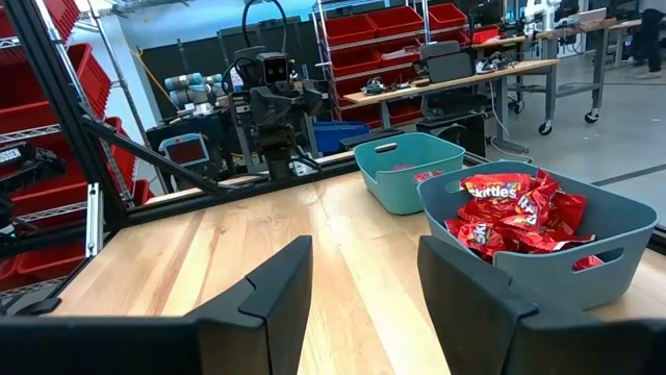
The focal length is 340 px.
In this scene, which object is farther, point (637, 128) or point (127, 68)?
point (127, 68)

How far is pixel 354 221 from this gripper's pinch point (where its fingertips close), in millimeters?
433

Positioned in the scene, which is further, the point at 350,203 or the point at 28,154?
the point at 28,154

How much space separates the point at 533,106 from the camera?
4116 millimetres

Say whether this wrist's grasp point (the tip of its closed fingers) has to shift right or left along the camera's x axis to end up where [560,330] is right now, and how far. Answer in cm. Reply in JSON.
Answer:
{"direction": "right", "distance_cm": 2.3}

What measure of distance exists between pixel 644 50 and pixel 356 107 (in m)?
3.53

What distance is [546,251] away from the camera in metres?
0.29

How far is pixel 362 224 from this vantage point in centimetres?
52.4

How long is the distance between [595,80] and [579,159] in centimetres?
146.9

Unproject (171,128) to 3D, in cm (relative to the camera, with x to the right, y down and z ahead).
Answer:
(-143.0, -52.9, 291.2)

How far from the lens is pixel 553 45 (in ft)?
10.45

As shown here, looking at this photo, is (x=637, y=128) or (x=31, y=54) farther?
(x=637, y=128)

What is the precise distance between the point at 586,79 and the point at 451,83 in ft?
7.36

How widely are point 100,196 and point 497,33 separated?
12.414 ft

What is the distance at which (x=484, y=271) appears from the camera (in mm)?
80

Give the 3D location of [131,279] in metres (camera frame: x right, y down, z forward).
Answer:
(-0.304, 0.134, 0.497)

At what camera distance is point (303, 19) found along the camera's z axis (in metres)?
3.75

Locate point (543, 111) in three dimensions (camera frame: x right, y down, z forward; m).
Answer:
(2.466, -0.917, 3.953)

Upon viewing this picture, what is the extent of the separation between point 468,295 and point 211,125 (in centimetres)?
318.7

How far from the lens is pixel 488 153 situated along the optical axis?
10.410 ft

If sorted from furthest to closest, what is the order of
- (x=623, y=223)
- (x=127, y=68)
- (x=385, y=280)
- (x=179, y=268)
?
1. (x=127, y=68)
2. (x=179, y=268)
3. (x=385, y=280)
4. (x=623, y=223)

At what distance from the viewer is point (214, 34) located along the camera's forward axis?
3.97 metres

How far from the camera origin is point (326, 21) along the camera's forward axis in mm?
3461

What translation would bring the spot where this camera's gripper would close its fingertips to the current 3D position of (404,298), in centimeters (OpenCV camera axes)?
(6.1, 9.5, 24.2)

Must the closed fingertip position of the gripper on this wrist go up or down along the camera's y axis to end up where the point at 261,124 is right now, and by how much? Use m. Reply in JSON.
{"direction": "up", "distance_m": 0.124}

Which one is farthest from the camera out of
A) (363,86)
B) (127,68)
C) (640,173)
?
(127,68)

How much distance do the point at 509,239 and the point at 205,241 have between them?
46.4 cm
